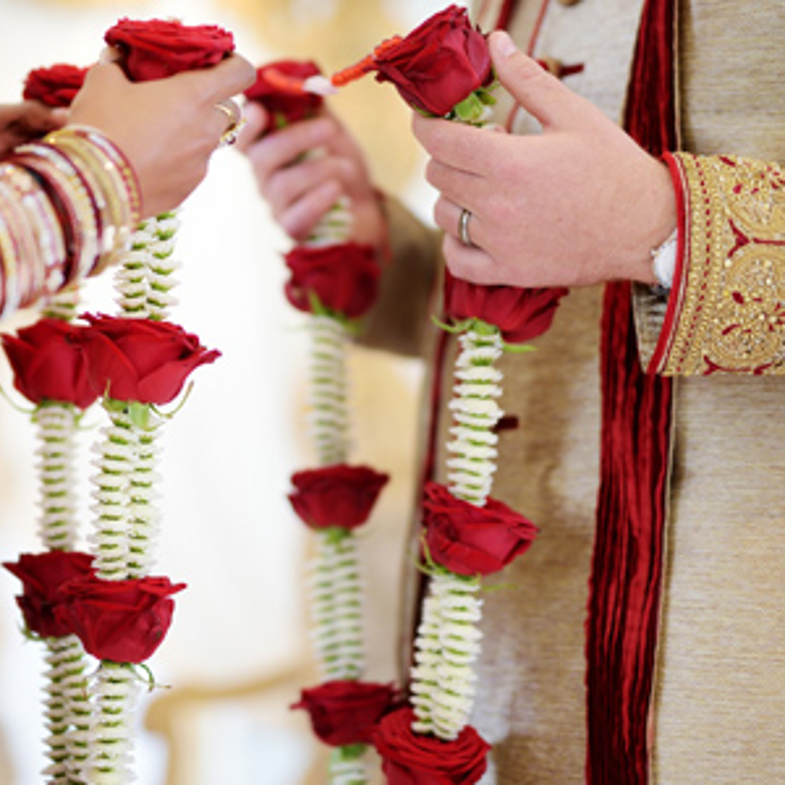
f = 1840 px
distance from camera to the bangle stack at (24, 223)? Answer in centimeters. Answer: 84.1 cm from the camera.
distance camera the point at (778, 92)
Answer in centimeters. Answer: It's roughly 107.0 cm from the lens.
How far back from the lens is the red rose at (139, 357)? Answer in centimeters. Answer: 98.2 cm from the camera.
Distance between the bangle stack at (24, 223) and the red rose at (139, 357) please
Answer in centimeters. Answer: The distance is about 16.0 cm.
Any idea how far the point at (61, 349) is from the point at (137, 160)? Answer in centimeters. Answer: ~19.5 cm
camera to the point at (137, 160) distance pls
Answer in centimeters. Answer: About 89.2 cm from the camera.
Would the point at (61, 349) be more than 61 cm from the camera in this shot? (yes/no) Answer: Yes.
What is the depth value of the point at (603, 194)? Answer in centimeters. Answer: The depth is 99.6 cm.
